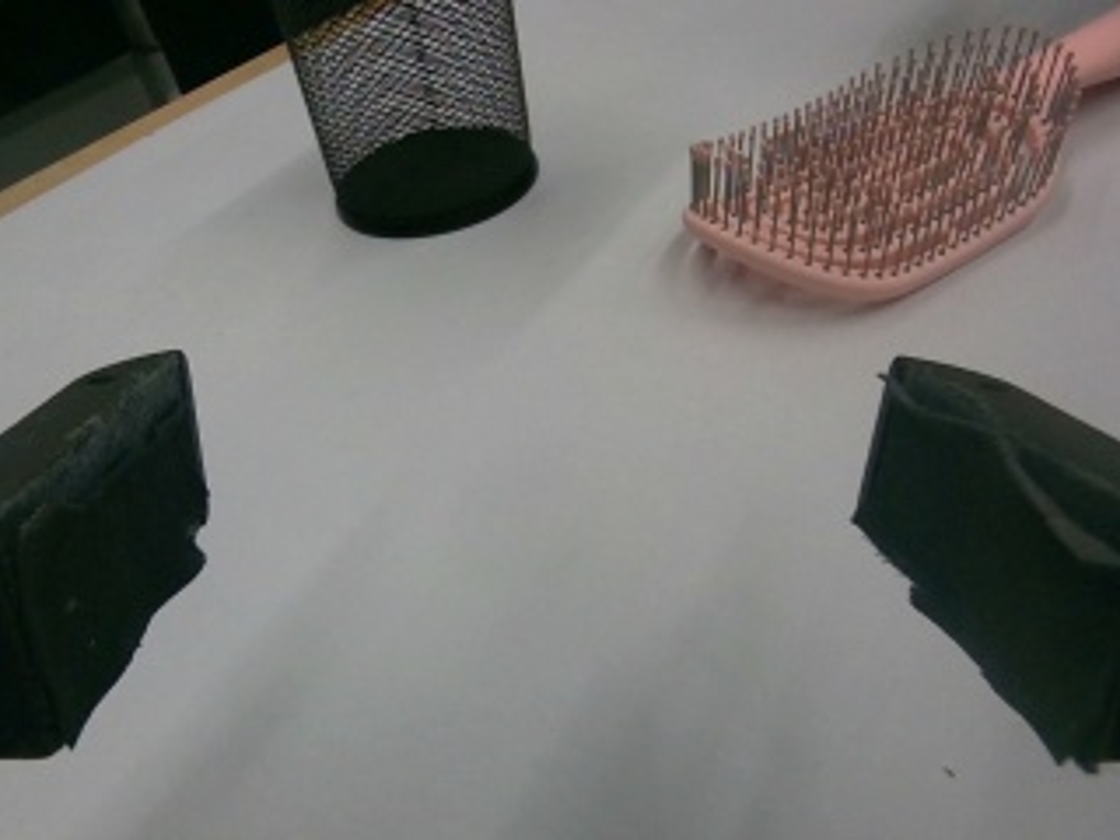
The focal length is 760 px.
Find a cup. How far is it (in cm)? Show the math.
Pixel: (414, 96)
Endpoints: (313, 124), (524, 92)
Span in pixels = √((524 - 313)² + (124 - 92)²) = 213 px
True span ≈ 7.7 cm
Distance from the camera = focal length × true span / span in pixels = 760 × 7.7 / 213 = 27.5 cm
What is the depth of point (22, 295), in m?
0.31
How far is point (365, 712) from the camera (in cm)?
14.5
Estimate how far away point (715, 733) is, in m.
0.13
